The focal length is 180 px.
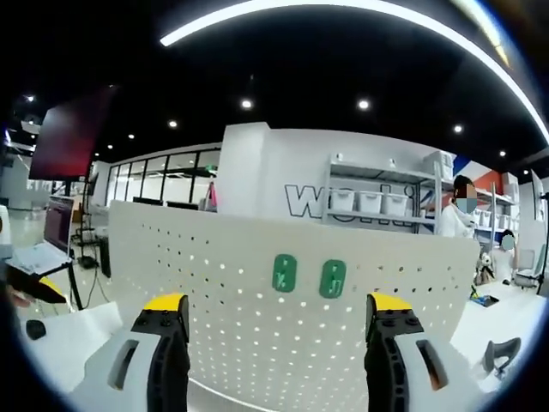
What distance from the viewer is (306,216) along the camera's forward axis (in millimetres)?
2588

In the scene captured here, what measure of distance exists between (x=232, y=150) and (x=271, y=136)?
68.8 centimetres

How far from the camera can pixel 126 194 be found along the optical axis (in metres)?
4.26

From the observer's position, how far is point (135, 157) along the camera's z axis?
14.571 ft

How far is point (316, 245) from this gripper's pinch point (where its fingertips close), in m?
0.07

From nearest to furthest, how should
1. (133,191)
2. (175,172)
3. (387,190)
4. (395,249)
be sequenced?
(395,249)
(387,190)
(175,172)
(133,191)

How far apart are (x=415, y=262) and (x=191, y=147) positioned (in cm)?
451.3

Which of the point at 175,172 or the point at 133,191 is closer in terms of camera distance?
the point at 175,172

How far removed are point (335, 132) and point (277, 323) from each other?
2.90 m

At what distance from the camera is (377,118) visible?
2.27m

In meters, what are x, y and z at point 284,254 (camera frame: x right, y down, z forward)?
(0.008, 0.045, 0.191)

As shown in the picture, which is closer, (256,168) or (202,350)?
(202,350)

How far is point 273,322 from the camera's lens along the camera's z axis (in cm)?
19.1

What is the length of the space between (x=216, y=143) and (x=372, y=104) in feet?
10.20

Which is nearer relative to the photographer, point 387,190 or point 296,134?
point 387,190

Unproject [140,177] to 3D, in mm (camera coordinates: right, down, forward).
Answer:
(-4112, -1060, 4249)

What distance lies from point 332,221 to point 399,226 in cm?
103.0

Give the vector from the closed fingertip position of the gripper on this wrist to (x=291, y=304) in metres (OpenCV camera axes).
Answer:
(0.005, 0.048, 0.059)

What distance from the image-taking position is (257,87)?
2.33 metres

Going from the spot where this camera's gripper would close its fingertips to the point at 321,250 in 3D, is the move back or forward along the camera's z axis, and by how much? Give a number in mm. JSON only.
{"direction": "forward", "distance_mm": 54}

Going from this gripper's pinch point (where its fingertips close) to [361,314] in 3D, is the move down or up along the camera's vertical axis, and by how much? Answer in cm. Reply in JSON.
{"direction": "down", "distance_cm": 6.0}

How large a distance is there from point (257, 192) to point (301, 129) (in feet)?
4.15

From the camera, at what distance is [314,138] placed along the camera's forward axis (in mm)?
2639

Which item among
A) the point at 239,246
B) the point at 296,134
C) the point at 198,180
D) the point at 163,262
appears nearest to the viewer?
the point at 239,246

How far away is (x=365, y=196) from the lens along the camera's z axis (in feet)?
6.15

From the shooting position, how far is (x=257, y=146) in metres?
2.58

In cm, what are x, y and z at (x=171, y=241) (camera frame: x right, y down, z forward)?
(-15.6, 4.3, 23.5)
